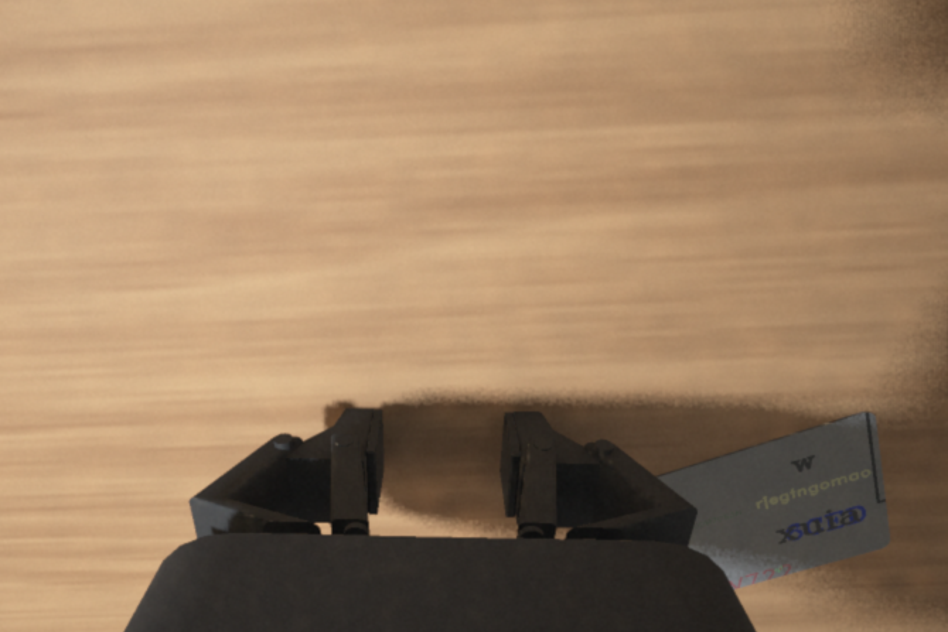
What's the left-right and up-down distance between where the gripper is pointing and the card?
10.4 cm right, 2.2 cm down
